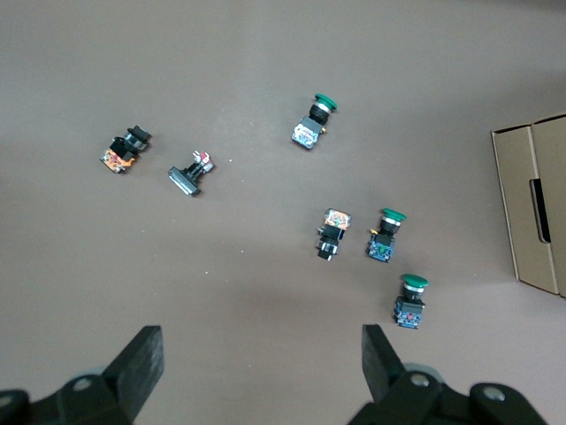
Operator: Would you say the spot at [278, 109] sits under 20 centimeters away from the camera?
(A) No (B) Yes
Robot: A
Operator: If I drew a straight line from the spot at [278, 109] to the spot at [349, 356], how long would it be?
(A) 41.2 centimeters (B) 66.8 centimeters
Robot: A
Operator: Distance of the spot at [80, 318] from the lens?
(A) 33.5 centimeters (B) 56.3 centimeters
Robot: B
Operator: Is the spot at [349, 356] in front of the spot at [131, 397], as seen from the camera?
(A) No (B) Yes
Robot: A
Operator: Let me know the depth of the spot at [172, 145].
(A) 227.2 centimeters (B) 26.2 centimeters (C) 110.6 centimeters (D) 53.8 centimeters
Robot: D
Operator: In the actual world, the spot at [384, 292] is how far from the spot at [172, 145]?
(A) 40.9 centimeters (B) 19.6 centimeters
Robot: A
Operator: From this vantage point, how far off is the spot at [270, 285]?
(A) 55.1 centimeters (B) 114.4 centimeters
Robot: A
